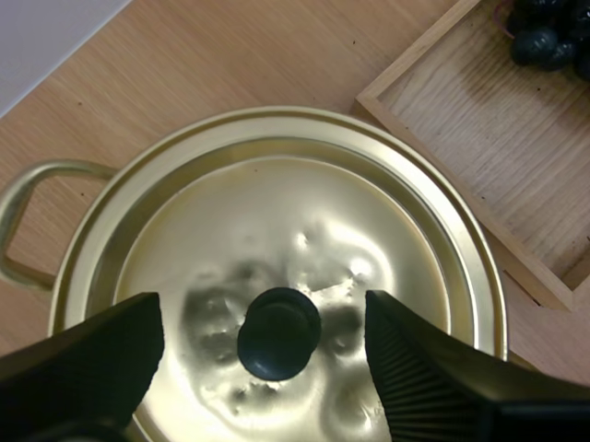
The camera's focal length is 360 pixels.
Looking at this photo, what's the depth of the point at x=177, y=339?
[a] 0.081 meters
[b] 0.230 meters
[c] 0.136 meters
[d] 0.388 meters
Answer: c
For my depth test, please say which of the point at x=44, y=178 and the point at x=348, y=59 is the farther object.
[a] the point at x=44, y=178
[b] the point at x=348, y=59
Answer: b
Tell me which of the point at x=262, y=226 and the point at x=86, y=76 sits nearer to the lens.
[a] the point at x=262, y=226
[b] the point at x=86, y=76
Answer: a
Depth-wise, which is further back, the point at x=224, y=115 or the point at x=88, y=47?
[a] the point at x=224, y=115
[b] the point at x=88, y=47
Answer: b
